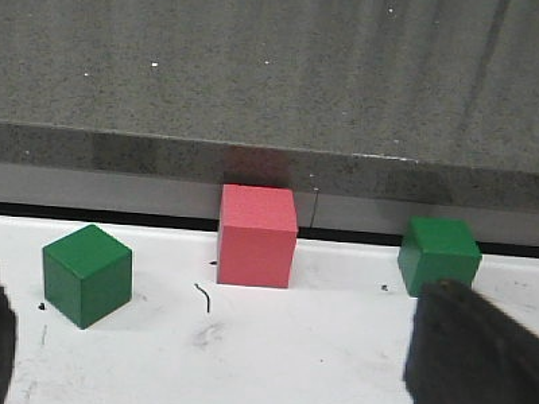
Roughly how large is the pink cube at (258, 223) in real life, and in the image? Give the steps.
Real span ~ 8.0 cm
Endpoints: (253, 284), (261, 188)
Apparent span = sqrt((261 - 253)**2 + (284 - 188)**2) = 96 px
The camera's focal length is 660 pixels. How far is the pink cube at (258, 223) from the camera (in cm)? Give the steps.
Depth = focal length * real span / apparent span = 660 * 8.0 / 96 = 55.0 cm
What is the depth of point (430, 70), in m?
0.744
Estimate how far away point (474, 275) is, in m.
0.538
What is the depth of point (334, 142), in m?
0.574
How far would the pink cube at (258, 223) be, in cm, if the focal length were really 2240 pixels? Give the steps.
Depth = focal length * real span / apparent span = 2240 * 8.0 / 96 = 186.7 cm
